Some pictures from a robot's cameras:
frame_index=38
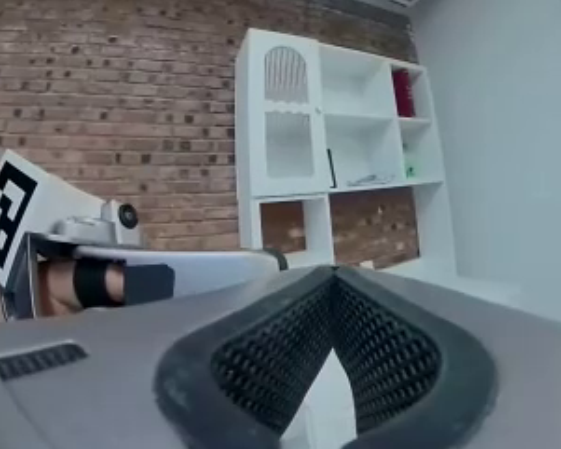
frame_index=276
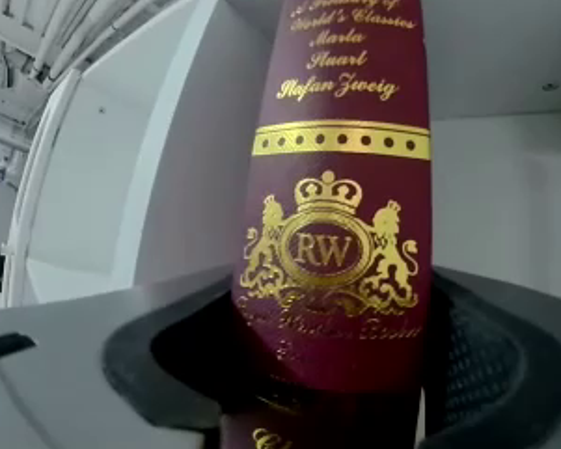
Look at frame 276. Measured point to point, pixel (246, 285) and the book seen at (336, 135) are 45 mm apart.
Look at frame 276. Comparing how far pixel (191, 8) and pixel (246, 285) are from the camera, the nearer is pixel (246, 285).
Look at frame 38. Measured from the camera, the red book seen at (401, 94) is 1222 mm away.
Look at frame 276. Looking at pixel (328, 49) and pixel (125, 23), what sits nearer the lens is pixel (328, 49).
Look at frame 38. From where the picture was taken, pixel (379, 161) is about 1318 mm away.
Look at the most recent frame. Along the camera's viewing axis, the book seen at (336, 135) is 66 mm out.
